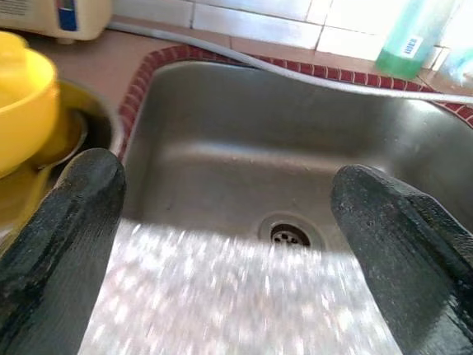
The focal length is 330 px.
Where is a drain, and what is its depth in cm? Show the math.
Location: (288, 235)
Opposite edges: (271, 231), (308, 238)
Span in pixels = sqrt((308 - 271)^2 + (238 - 231)^2) = 38 px
Actual span ≈ 5.0 cm
Depth = focal length * actual span / span in pixels = 330 * 5.0 / 38 = 43.4 cm
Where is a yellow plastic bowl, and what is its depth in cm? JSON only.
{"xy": [1, 85], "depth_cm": 22.2}
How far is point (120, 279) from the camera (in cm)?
12.7
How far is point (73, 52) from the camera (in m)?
0.354
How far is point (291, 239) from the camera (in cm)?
43.3
